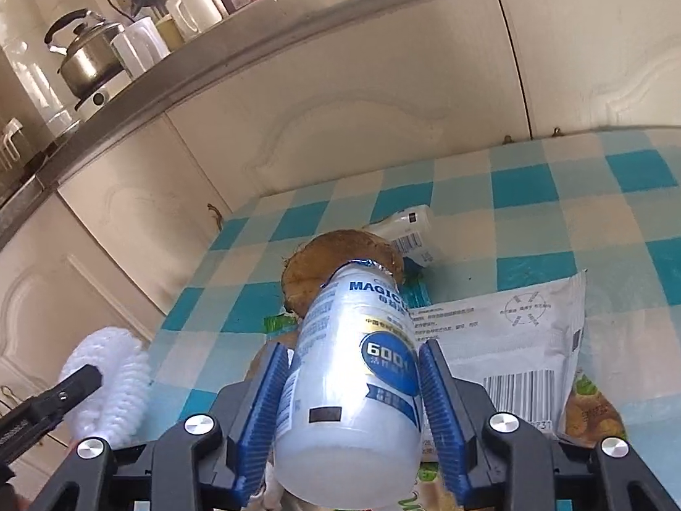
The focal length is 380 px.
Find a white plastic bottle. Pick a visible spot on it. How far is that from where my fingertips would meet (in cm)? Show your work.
Where the fingertips would meet: pixel (361, 361), depth ≈ 12.9 cm
White plastic bottle: pixel (346, 450), depth ≈ 8.3 cm
Ahead = object depth - fingertip depth = 8.3 - 12.9 = -4.6 cm
Right of the fingertips ≈ -0.4 cm
Down from the fingertips ≈ 1.0 cm
Distance = sqrt(ahead^2 + right^2 + down^2) = sqrt((-4.6)^2 + (-0.4)^2 + 1.0^2) = 4.7 cm
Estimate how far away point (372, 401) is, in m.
0.09
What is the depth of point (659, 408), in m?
0.14
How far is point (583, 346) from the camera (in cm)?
18.1
